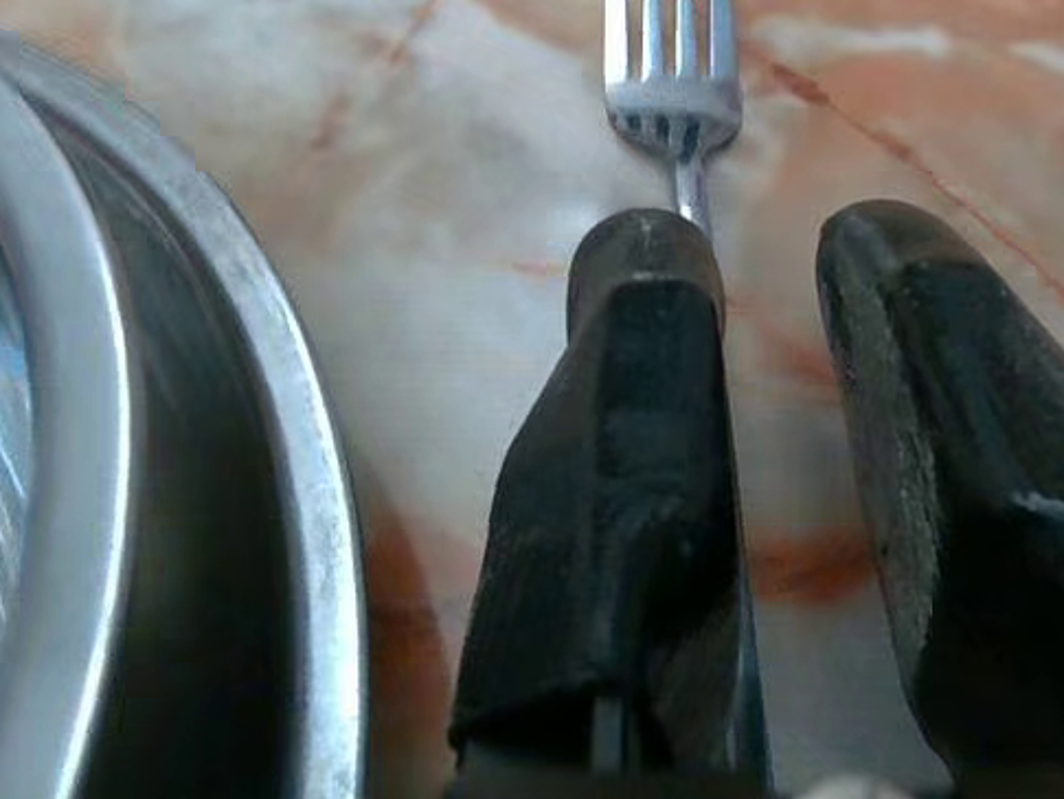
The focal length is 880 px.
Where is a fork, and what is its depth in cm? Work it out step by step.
Position in the image: (683, 113)
Opposite edges: (606, 63), (736, 63)
Span in the image = 736 - 606 = 130 px
Real span ~ 2.2 cm
Distance = focal length * real span / span in the image = 880 * 2.2 / 130 = 14.9 cm
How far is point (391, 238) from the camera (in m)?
0.130
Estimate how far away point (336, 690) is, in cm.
7.0
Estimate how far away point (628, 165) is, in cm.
14.1
